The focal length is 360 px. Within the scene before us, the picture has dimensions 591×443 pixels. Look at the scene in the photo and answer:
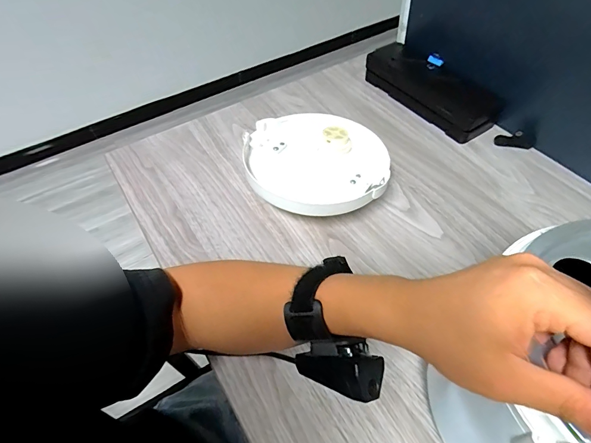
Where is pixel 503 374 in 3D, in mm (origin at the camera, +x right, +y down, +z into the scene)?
(103, 76, 180)

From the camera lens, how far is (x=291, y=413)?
362 millimetres

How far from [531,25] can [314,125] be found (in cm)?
39.5

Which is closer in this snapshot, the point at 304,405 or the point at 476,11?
the point at 304,405

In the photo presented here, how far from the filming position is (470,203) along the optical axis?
0.531 m

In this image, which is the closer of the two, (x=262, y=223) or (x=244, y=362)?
(x=244, y=362)

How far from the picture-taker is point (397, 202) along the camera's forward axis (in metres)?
0.524

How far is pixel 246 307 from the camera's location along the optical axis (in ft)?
0.958

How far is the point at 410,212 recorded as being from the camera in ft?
1.701

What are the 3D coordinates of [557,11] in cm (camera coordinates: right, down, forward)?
(41.0, -32.8, 56.5)

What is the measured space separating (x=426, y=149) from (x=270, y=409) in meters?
0.463

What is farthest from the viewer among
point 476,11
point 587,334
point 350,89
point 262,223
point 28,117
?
point 28,117

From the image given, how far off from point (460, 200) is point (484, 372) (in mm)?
395

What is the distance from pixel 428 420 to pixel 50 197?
1721 millimetres

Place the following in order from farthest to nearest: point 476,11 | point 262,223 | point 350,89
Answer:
point 350,89
point 476,11
point 262,223

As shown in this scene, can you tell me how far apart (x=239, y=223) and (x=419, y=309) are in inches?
13.31

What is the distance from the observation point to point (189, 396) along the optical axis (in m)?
0.545

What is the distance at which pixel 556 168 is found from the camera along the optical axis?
55.8 cm

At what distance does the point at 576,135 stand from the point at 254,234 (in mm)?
576

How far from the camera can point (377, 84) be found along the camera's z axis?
70.1cm

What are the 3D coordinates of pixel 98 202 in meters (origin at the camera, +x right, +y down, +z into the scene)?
(-0.808, -0.079, 1.486)

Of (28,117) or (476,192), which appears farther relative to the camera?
(28,117)

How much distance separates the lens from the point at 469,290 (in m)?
0.195
